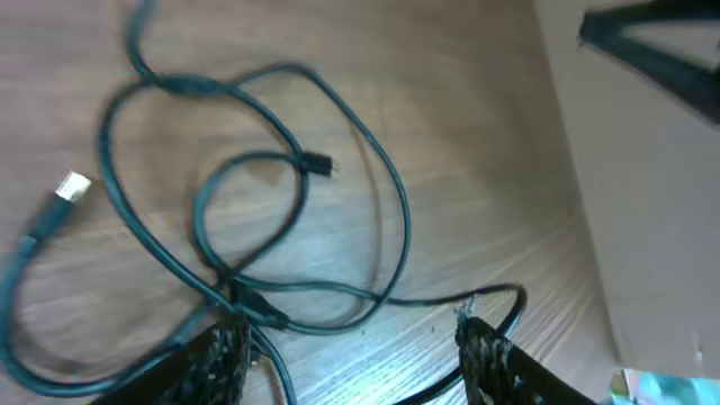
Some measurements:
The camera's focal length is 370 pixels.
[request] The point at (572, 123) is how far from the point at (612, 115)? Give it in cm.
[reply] They're about 6.2 centimetres apart.
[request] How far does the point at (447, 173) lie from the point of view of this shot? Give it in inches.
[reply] Depth: 15.2 inches.
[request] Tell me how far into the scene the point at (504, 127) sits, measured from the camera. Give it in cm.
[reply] Somewhere near 49.3 centimetres.
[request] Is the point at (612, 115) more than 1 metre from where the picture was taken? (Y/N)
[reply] N
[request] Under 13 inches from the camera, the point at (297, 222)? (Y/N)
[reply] Y
